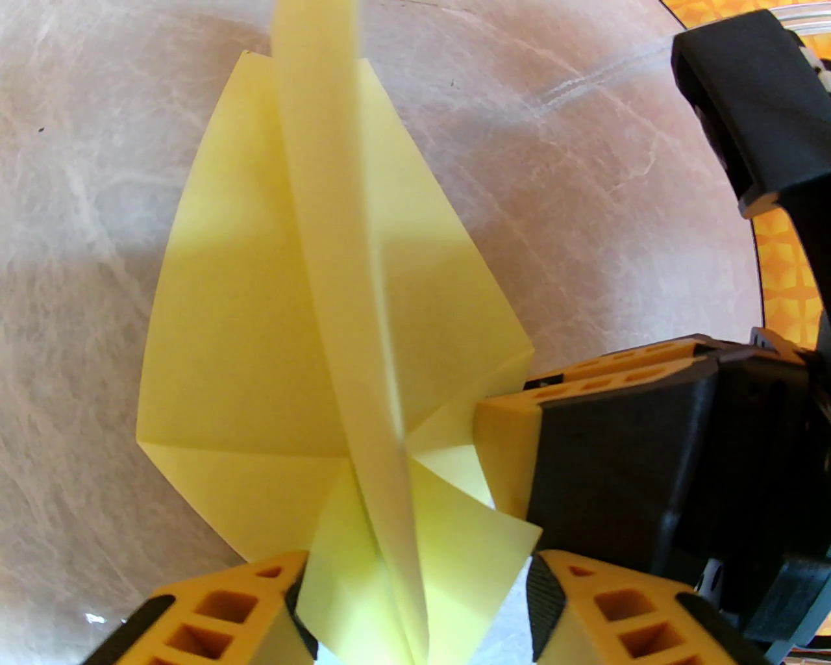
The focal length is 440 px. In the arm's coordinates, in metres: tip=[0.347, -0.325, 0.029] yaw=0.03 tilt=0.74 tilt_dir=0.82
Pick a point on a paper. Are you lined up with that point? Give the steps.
Paper: at (333, 328)
Spot straight below the gripper: (362, 532)
Error right in the picture ≈ -0.005 m
Error up in the picture ≈ 0.050 m
Picture right, in the arm's axes = (cos(yaw), sin(yaw)) = (cos(0.03), sin(0.03)) = (1.000, 0.030)
Picture up, in the arm's axes = (-sin(yaw), cos(yaw)) = (-0.030, 1.000)
Move = error right × picture right + error up × picture up = -0.005 × (1.000, 0.030) + 0.050 × (-0.030, 1.000) = (-0.007, 0.050) m
New position = tip + move = (0.347, -0.325) + (-0.007, 0.050) = (0.340, -0.275) m
Length of the move = √((-0.007)² + 0.050²) = 0.050 m
Lined up (within 0.02 m)? 0.050 ≥ 0.02, so no
